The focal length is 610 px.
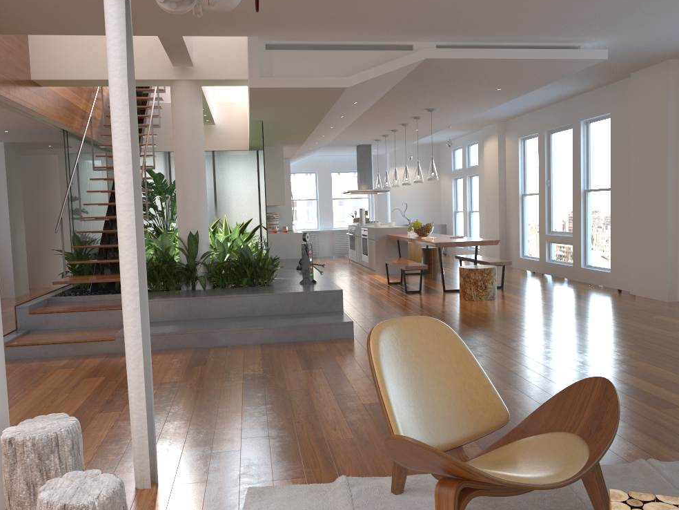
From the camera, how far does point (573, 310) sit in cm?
662

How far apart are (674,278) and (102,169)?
7263 millimetres

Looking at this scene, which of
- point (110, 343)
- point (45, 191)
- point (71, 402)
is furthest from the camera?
point (45, 191)

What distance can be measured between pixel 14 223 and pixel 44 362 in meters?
5.31

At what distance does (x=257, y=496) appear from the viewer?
2517 millimetres

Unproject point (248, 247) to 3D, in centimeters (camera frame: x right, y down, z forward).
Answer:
(-100, -8, 672)

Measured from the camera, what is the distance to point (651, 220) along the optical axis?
23.6ft

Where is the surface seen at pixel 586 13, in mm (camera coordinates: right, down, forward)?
(2025, -1979, 5023)

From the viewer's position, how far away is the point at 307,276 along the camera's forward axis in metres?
6.75

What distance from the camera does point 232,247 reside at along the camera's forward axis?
7664 mm

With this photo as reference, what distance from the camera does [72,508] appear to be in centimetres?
181

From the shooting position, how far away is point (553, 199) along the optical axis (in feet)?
32.5

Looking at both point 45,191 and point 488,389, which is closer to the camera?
point 488,389

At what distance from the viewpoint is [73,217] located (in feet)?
25.8

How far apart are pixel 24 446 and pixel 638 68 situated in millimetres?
7387

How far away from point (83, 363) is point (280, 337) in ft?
5.37

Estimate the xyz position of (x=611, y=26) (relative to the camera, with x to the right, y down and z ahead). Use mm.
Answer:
(2408, -2022, 5425)

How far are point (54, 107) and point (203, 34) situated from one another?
2.64 metres

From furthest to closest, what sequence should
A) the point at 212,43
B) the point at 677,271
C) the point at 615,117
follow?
1. the point at 615,117
2. the point at 677,271
3. the point at 212,43

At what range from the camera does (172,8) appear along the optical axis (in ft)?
9.70

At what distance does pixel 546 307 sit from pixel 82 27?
211 inches

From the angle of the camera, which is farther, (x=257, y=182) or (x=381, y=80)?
(x=257, y=182)

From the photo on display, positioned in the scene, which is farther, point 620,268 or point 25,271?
point 25,271
